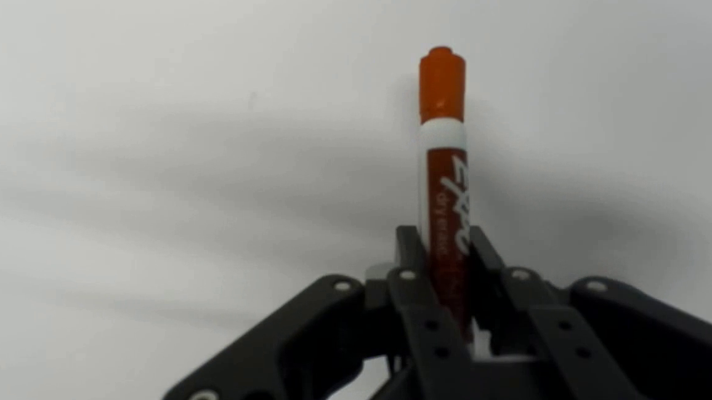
How far off is pixel (303, 371) from whoever took this picture in cm? Answer in a sentence.
In this image, the depth of pixel (303, 371) is roughly 10.1 cm.
From where this photo was taken, how far away is the Expo dry-erase marker @ (444, 188) in cm? Answer in a sentence.
The estimated depth of the Expo dry-erase marker @ (444, 188) from the camera is 15.0 cm.
what depth is pixel (663, 317) at
I need it in cm. Answer in a sentence.
The depth at pixel (663, 317) is 10.7 cm.
